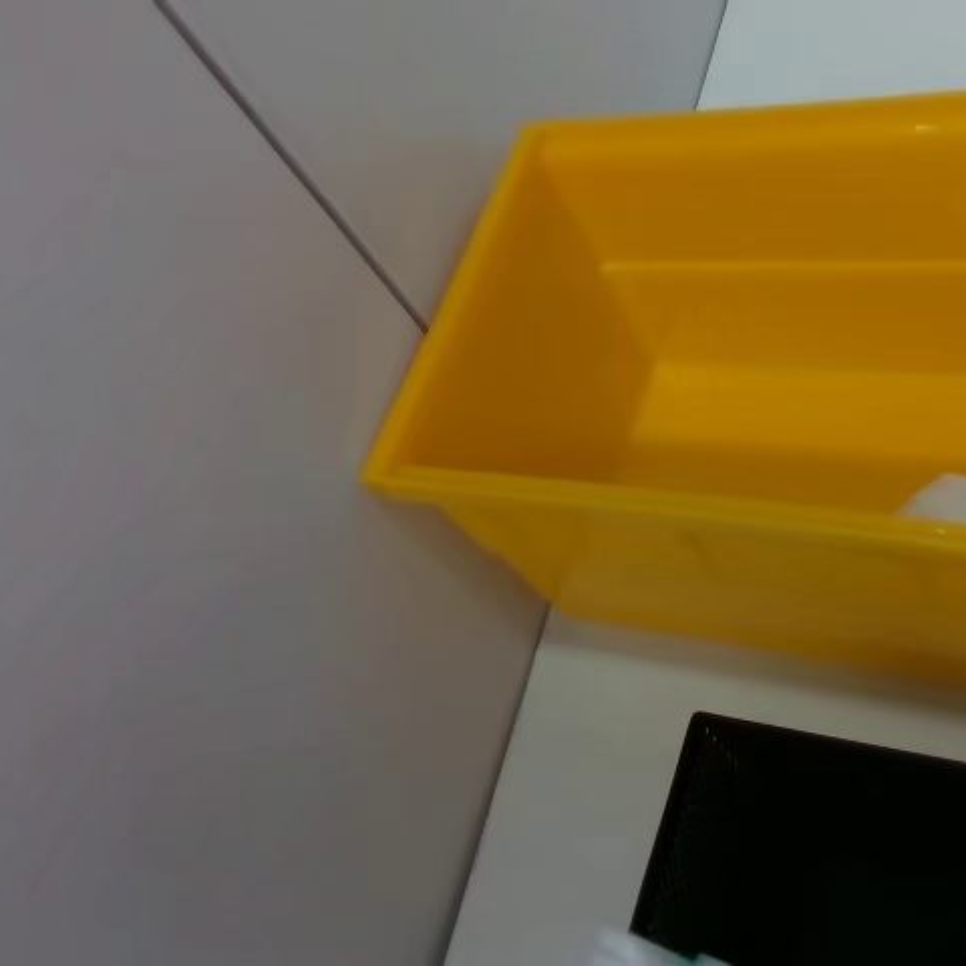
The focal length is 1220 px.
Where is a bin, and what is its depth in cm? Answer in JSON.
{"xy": [727, 331], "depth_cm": 45.2}
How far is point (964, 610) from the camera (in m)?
0.309
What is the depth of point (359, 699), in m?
0.357
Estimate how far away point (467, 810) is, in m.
0.410
